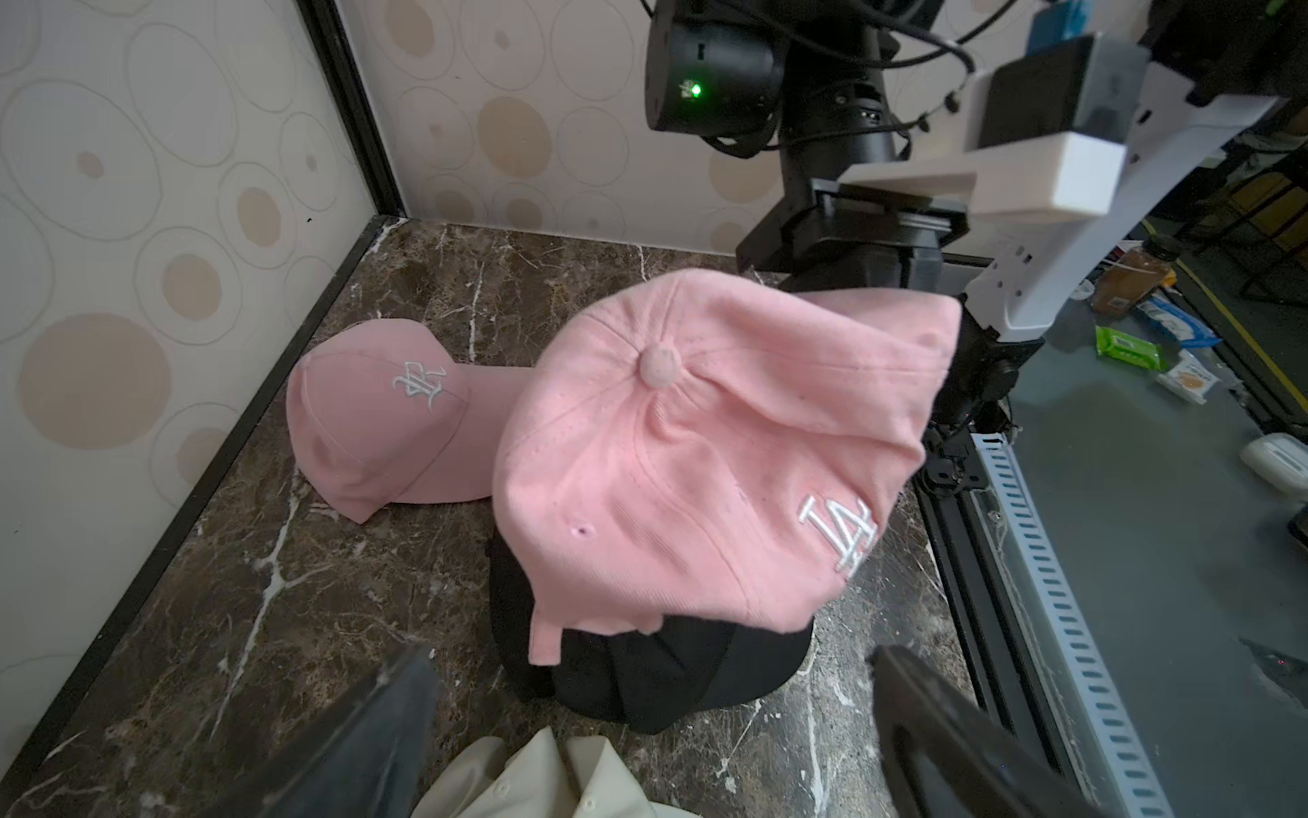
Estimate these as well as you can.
**Question:** If a strip of tape covers one side edge of the picture far enough to hide the pink cap at column 710, row 447 but not the brim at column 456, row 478, which edge is it on: right or left? Return JSON.
**Answer:** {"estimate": "right"}

**Question:** In image coordinates where x increases rightward, what sign, negative or positive, does the horizontal displacement from the brim to the pink cap at column 710, row 447 have? Return JSON.
**Answer:** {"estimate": "positive"}

**Question:** Judging sizes from this photo as if everything were the same distance away, would you underestimate or overestimate the size of the pink cap at column 710, row 447 relative to the brim? Return JSON.
**Answer:** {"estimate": "overestimate"}

